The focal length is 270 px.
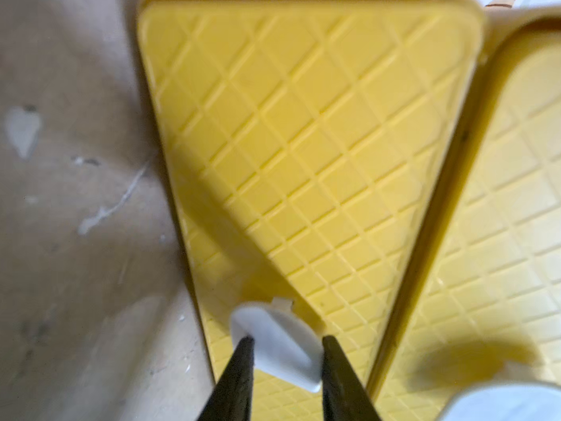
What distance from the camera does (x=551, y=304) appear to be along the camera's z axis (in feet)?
0.21

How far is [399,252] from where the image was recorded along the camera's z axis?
7.0 cm

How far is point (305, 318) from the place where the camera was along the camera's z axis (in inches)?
3.64

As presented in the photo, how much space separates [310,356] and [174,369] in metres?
0.06

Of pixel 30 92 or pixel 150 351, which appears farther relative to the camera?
pixel 150 351

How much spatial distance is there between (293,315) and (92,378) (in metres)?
0.05

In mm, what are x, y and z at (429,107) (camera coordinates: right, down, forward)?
(30, -20, 52)

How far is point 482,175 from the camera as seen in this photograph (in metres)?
0.05

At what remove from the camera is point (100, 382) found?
0.07m

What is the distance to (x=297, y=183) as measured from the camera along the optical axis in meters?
0.07

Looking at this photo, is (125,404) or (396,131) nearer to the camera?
(396,131)

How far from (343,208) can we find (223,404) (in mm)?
53

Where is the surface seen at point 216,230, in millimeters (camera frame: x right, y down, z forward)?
(-19, 5, 82)

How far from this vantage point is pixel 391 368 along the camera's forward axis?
0.09 m

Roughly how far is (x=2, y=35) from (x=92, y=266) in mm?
44

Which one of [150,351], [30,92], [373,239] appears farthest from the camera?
[150,351]

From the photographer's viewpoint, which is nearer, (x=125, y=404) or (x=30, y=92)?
(x=30, y=92)

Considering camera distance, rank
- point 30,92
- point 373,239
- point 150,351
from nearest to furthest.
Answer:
point 30,92, point 373,239, point 150,351

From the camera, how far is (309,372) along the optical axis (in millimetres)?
86

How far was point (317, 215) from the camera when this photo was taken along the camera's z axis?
70mm

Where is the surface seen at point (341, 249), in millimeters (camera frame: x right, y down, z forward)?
(17, 10, 74)

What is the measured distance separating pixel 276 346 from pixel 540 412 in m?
0.07

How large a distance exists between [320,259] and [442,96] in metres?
0.05
